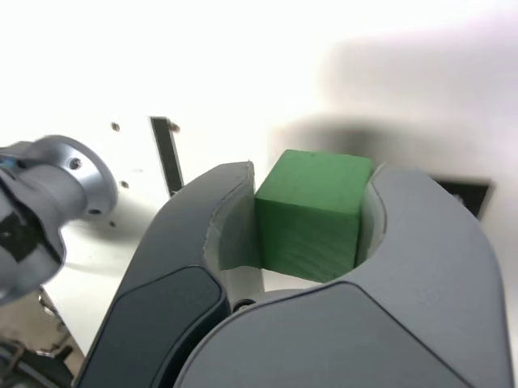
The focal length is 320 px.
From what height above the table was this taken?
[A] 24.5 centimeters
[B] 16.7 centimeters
A
